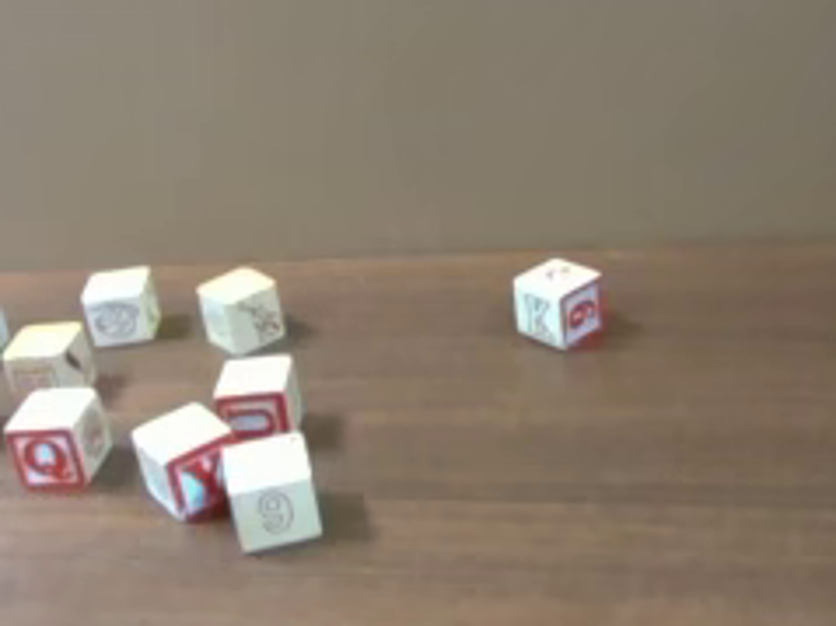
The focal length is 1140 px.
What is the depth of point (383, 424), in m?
0.491
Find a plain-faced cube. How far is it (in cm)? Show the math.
Location: (183, 442)
Opposite edges: (175, 415), (207, 519)
Span in the image = √((207 - 175)² + (519 - 415)²) = 109 px
True span ≈ 4.3 cm
Depth = focal length · true span / span in the image = 1140 · 4.3 / 109 = 45.0 cm
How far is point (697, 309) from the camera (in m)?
0.555
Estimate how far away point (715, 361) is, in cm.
50.8
